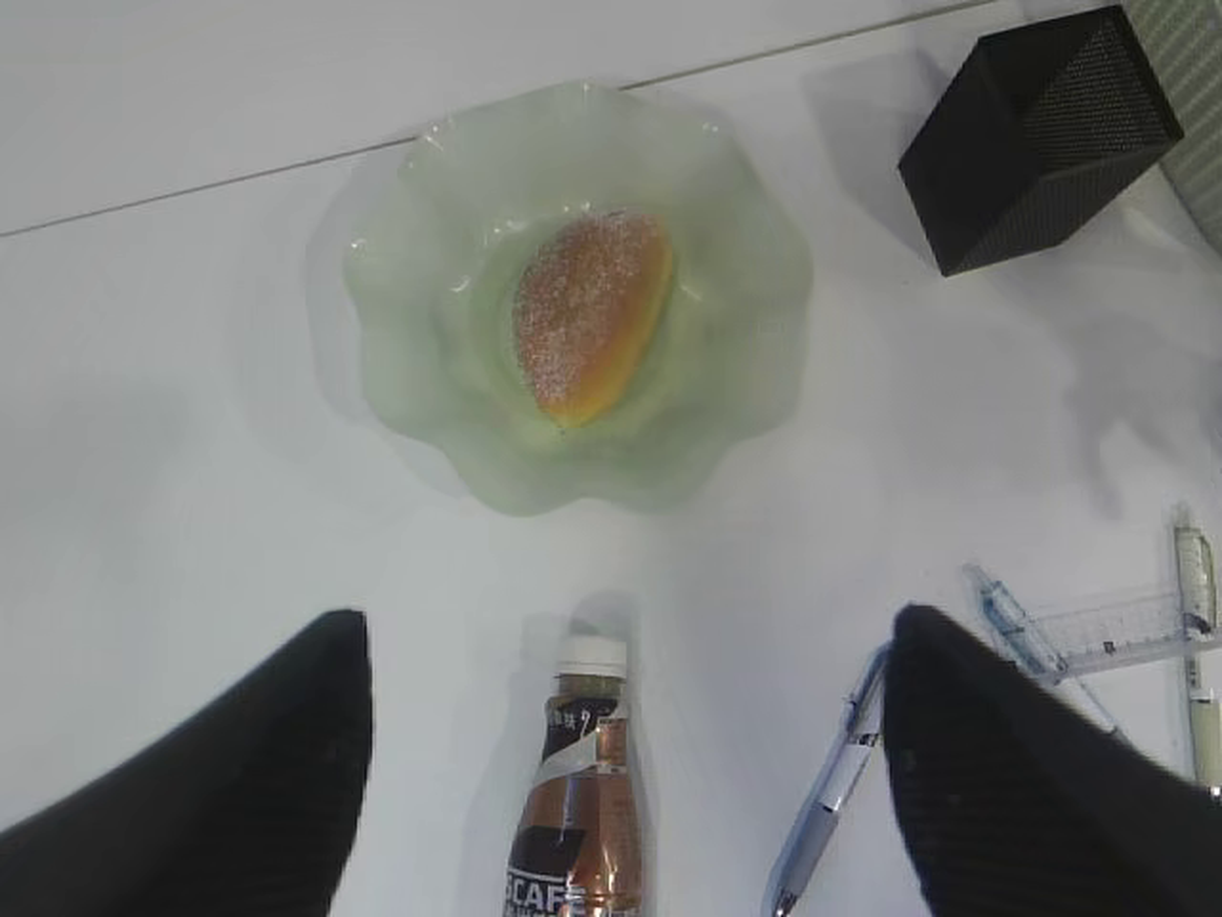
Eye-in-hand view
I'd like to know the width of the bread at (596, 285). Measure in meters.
0.067 m
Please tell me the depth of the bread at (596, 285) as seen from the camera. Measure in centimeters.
42.4 cm
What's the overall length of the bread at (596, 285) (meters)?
0.105 m
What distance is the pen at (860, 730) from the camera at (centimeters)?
44.1 cm
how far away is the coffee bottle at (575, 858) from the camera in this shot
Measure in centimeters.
37.8 cm
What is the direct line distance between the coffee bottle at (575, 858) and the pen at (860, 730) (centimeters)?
14.8 cm
